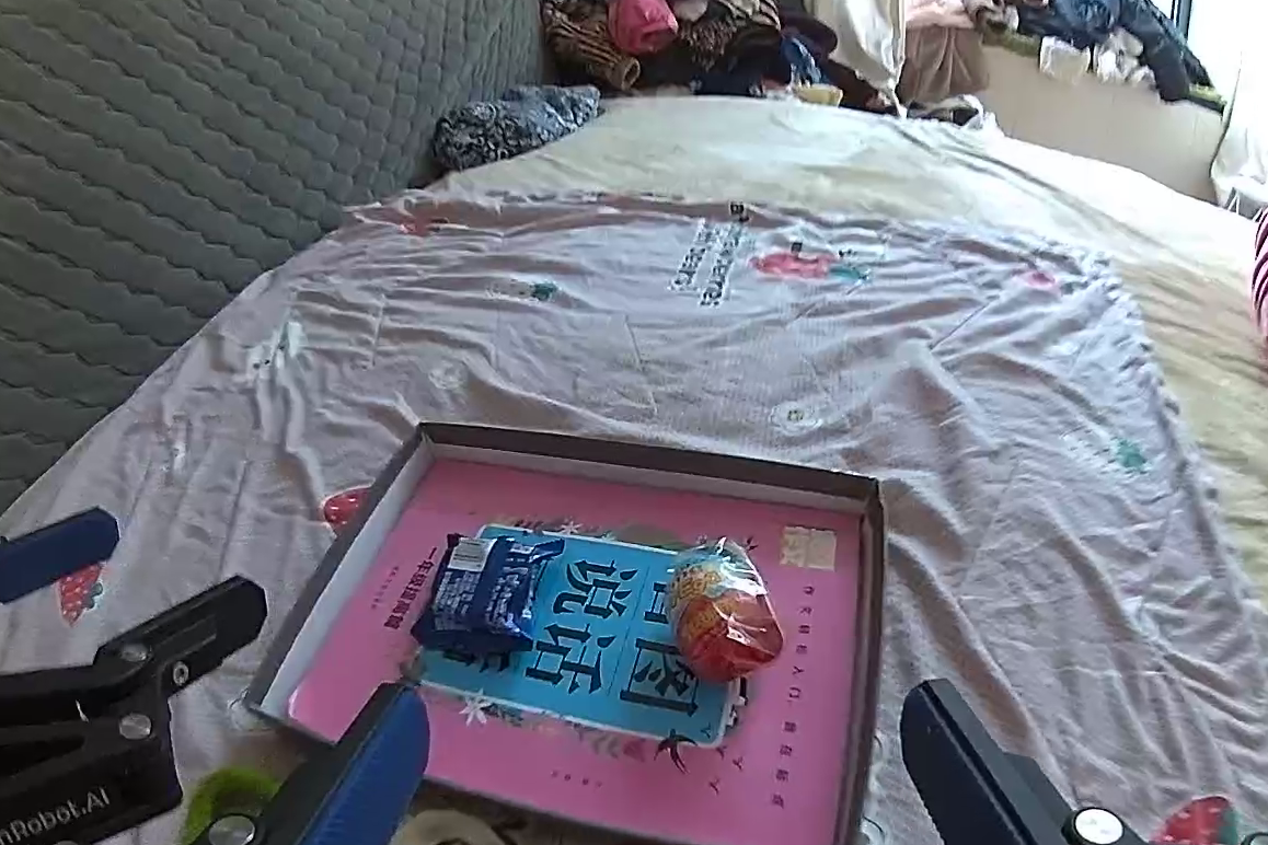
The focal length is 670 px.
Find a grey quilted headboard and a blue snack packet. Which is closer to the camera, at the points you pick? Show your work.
Grey quilted headboard: at (252, 108), depth ≈ 66.9 cm
Blue snack packet: at (484, 592), depth ≈ 33.9 cm
Compare the depths: 33.9 < 66.9
Answer: blue snack packet
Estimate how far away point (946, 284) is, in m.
0.608
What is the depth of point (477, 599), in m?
0.337
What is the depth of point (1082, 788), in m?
0.263
